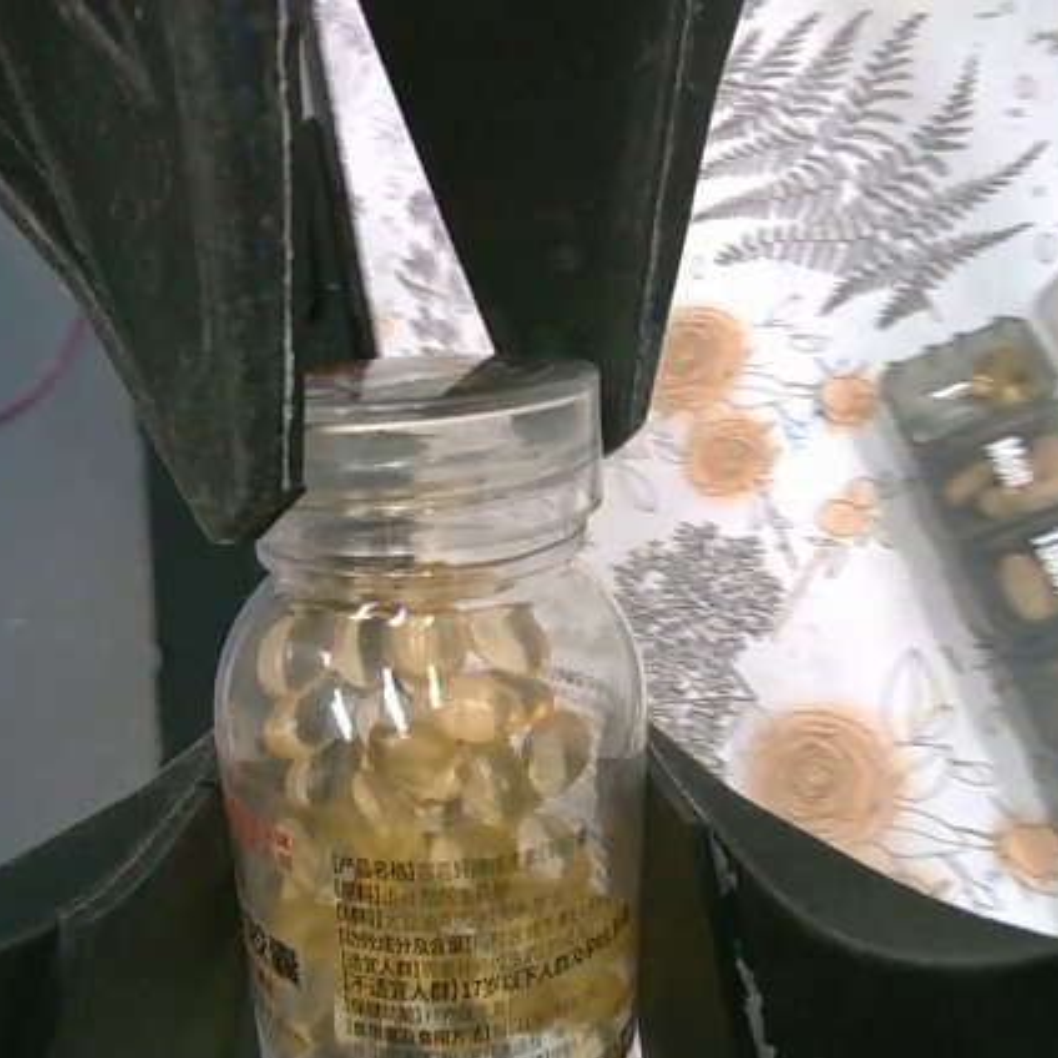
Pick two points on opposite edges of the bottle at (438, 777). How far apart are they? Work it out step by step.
Real size: about 4.6 cm
Edge pixels: (223, 777), (642, 777)
Size in the image = 642 - 223 = 419 px
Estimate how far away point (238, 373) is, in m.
0.079
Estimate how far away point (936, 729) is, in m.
0.258
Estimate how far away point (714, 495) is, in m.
0.310
